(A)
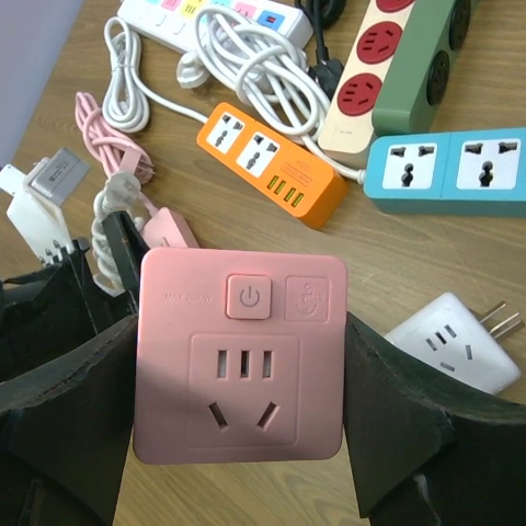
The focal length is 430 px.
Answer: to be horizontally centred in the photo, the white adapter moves left.
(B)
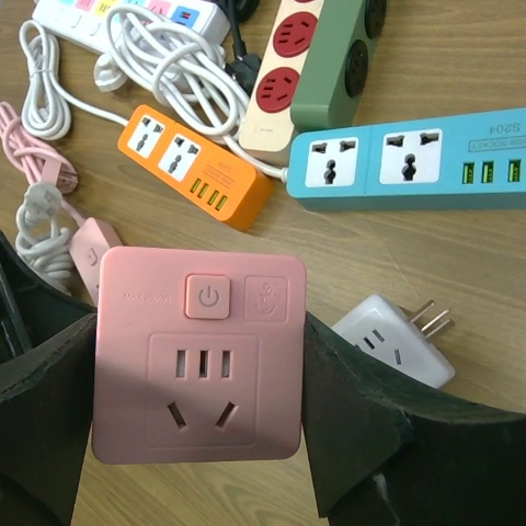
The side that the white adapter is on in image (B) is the right.
